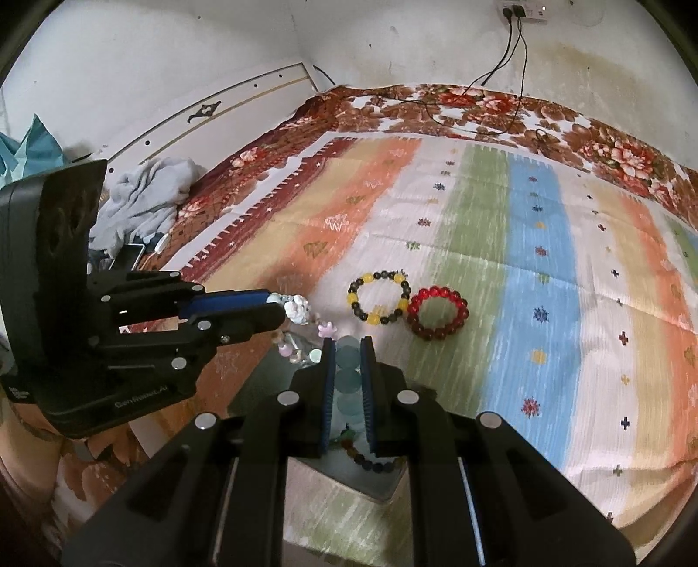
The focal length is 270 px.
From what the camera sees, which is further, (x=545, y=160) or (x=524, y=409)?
(x=545, y=160)

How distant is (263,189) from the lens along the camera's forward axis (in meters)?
0.570

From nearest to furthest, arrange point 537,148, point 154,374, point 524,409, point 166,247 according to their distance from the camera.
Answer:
point 154,374 < point 524,409 < point 166,247 < point 537,148

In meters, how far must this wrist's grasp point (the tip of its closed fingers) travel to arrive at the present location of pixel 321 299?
0.203

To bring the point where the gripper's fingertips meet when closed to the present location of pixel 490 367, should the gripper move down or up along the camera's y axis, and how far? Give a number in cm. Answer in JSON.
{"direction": "down", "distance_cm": 5.0}

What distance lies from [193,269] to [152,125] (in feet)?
2.041

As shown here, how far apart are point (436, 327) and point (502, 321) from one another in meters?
0.079

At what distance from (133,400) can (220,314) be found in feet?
0.213

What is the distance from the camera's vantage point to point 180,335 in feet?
0.340

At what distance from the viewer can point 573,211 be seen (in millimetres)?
356

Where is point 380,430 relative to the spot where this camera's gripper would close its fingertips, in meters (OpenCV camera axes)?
(0.008, 0.006, -0.061)

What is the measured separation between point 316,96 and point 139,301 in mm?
1161

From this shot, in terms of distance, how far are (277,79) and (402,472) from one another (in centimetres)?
127.0

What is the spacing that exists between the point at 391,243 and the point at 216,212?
1.307ft

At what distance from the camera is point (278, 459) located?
0.053m

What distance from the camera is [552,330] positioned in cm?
24.1

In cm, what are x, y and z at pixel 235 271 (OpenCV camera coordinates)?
(-17.7, -1.6, 39.2)

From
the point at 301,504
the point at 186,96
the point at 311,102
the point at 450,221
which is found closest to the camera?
the point at 301,504

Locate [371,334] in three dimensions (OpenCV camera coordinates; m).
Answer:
(0.025, 0.057, 0.288)

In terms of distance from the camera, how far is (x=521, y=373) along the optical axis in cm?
22.2

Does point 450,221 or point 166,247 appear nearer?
point 450,221

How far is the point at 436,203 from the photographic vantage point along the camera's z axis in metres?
0.424

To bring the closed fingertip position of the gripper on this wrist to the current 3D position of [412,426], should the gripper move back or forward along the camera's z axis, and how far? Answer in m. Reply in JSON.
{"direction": "back", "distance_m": 0.061}

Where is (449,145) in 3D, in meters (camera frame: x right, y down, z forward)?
(0.247, -0.337, 0.566)

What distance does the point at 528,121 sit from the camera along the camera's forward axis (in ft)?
1.972

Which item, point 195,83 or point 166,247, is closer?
point 166,247

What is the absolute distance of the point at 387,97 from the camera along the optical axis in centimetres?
83.2
